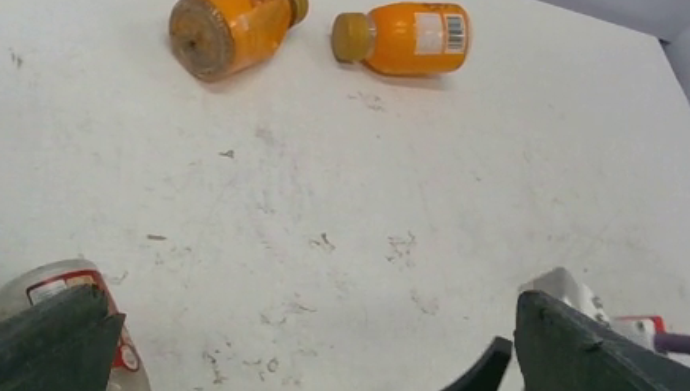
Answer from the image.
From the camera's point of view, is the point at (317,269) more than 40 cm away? Yes.
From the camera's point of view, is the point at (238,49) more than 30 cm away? Yes.
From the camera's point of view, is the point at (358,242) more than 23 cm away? Yes.
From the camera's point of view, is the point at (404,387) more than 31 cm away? Yes.
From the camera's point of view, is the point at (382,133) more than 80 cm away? No.
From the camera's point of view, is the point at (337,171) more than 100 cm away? No.
